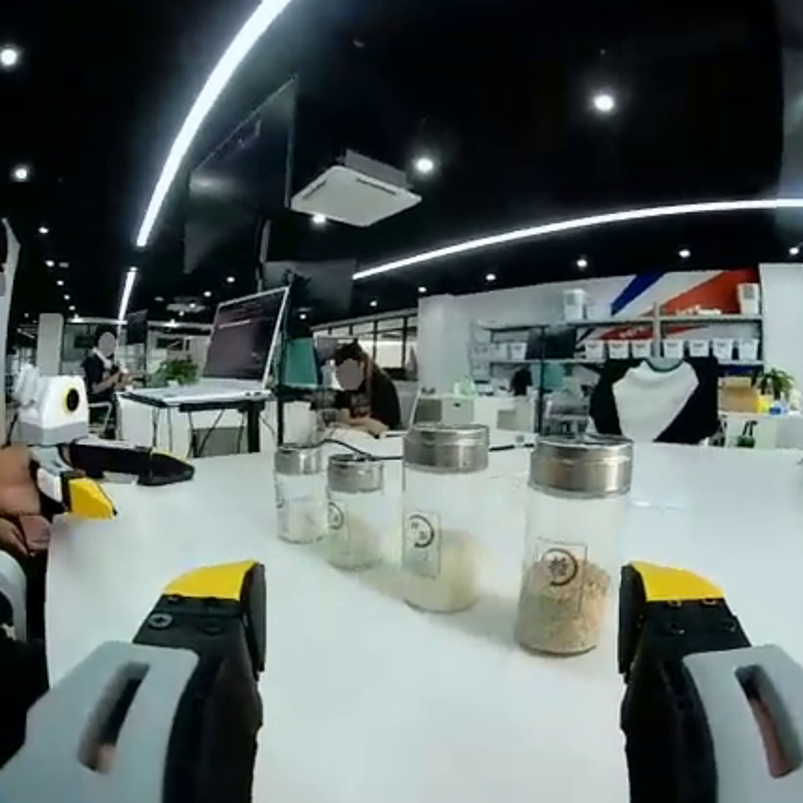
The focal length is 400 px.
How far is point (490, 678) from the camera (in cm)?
16.1
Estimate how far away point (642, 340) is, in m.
4.576
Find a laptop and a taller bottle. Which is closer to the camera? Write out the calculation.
Laptop: pixel (250, 336), depth ≈ 85.4 cm
Taller bottle: pixel (445, 515), depth ≈ 22.2 cm
Depths: 22.2 < 85.4
Answer: taller bottle
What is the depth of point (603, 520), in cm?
17.0
